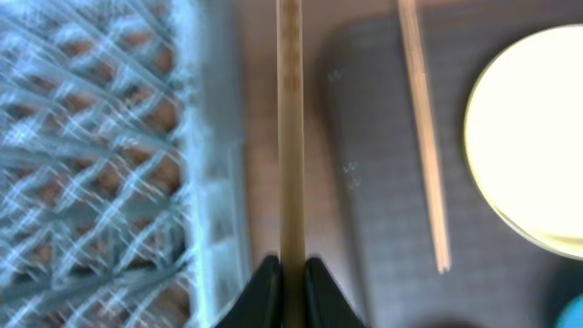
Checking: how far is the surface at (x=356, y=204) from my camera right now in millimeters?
255 millimetres
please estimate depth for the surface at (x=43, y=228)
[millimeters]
254 millimetres
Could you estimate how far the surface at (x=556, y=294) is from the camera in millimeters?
237 millimetres
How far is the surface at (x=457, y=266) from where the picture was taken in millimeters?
244 millimetres
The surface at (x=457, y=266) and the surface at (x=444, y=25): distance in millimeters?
211 millimetres
